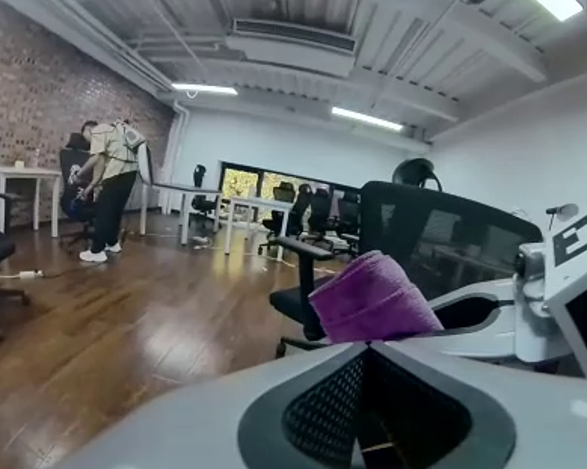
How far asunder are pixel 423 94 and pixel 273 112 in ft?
9.047

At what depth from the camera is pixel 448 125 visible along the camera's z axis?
301.6cm

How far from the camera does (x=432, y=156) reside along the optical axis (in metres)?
3.704

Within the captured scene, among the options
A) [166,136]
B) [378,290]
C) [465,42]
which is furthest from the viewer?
[166,136]

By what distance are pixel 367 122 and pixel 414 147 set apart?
3.527ft

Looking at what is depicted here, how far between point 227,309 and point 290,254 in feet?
6.511

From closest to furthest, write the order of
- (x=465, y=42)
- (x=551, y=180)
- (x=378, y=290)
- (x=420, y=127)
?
(x=378, y=290)
(x=551, y=180)
(x=465, y=42)
(x=420, y=127)

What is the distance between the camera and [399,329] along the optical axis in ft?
0.487

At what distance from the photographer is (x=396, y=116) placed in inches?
157.87

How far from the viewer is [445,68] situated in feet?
6.881

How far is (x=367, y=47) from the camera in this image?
230.3cm

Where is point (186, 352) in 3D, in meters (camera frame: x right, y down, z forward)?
(-0.613, 0.630, 1.195)

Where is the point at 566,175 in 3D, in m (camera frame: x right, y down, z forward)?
(2.307, -0.541, 1.032)

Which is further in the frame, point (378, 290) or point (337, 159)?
point (337, 159)

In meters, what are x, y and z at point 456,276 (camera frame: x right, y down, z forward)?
(0.274, 0.076, 0.320)

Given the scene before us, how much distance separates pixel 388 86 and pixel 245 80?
112.05 inches

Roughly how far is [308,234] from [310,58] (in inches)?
125.60

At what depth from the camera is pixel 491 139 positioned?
2078 millimetres

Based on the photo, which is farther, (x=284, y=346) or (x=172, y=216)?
(x=172, y=216)

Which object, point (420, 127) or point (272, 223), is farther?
point (420, 127)

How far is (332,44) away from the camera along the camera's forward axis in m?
2.072

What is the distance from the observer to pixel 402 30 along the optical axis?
5.929ft

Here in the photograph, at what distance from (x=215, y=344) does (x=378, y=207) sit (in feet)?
4.356
